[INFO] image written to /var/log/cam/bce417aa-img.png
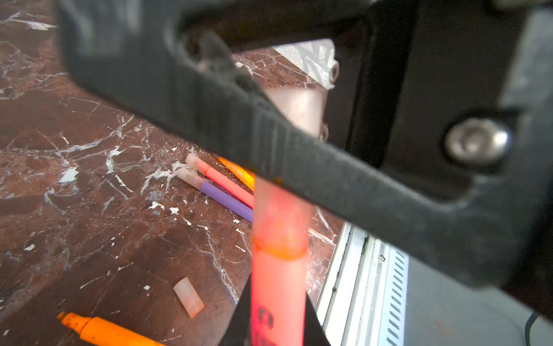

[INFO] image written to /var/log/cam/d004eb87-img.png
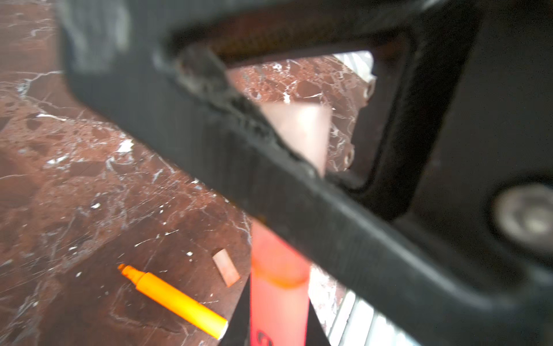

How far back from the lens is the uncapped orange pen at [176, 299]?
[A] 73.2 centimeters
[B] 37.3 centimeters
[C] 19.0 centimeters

[C]

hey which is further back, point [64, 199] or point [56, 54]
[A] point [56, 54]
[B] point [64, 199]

[A]

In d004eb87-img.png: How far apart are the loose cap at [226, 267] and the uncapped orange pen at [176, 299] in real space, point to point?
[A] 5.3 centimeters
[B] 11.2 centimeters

[A]

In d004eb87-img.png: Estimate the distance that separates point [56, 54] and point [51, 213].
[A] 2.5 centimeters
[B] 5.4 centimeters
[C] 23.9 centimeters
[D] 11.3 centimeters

[C]

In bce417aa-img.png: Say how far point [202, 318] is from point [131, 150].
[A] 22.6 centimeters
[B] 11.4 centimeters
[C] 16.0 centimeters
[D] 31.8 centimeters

[A]

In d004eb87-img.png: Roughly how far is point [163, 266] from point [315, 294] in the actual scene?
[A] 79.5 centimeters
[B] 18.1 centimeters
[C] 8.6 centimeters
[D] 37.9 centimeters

[B]

